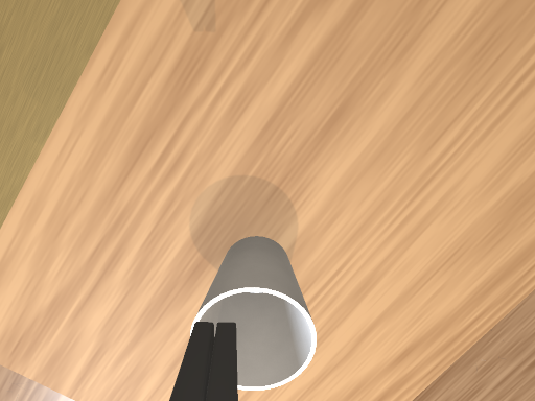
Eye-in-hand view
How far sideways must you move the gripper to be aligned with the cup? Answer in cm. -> right by 1.3 cm
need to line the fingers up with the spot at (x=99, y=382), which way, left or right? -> left
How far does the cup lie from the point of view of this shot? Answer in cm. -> 31.8 cm
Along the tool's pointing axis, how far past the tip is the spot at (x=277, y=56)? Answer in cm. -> 20.5 cm
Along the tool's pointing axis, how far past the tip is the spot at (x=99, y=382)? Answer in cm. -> 19.2 cm
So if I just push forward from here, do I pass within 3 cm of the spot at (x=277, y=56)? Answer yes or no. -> no
